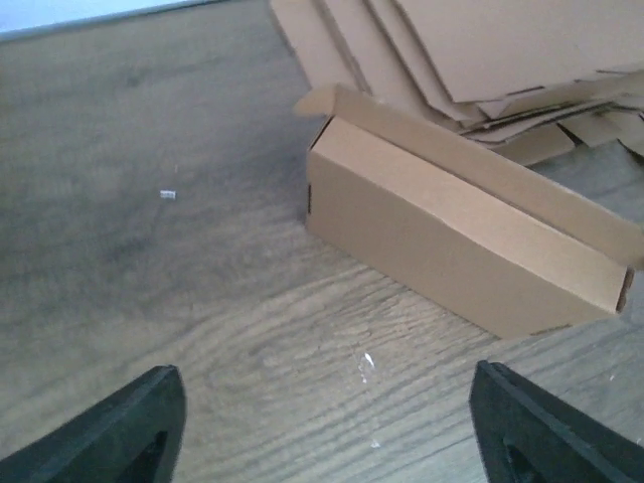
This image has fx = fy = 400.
- the box at 481,235 fingertip range: 163mm
